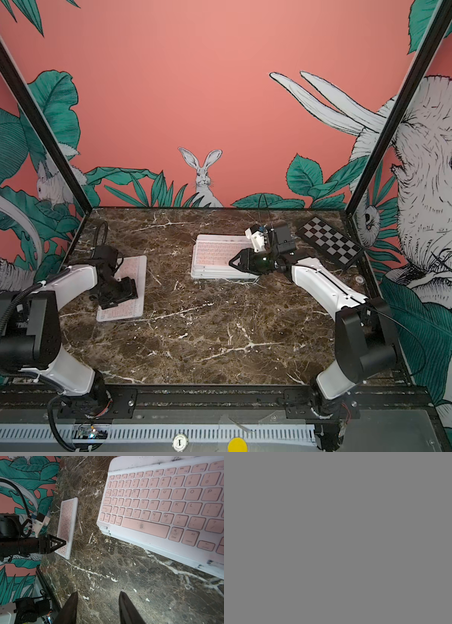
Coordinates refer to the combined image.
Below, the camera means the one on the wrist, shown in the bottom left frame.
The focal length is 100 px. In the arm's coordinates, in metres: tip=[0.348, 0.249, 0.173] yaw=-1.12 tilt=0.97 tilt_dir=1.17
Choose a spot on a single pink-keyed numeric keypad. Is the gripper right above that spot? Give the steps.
Single pink-keyed numeric keypad: pixel (66, 527)
Where the gripper would land: (151, 578)
Offset right in the picture ≈ -0.331 m
Offset up in the picture ≈ 0.168 m
Picture right, in the arm's axes = (cos(yaw), sin(yaw)) = (cos(-1.12), sin(-1.12)) = (0.436, -0.900)
Picture up, in the arm's axes = (-sin(yaw), cos(yaw)) = (0.900, 0.436)
Move = offset right × picture right + offset up × picture up = -0.331 × (0.436, -0.900) + 0.168 × (0.900, 0.436) = (0.007, 0.371) m
New position = tip + move = (0.348, 0.249) + (0.007, 0.371) = (0.355, 0.620) m
Distance to move = √(0.007² + 0.371²) = 0.371 m
Lined up (within 0.02 m)? 0.371 ≥ 0.02, so no
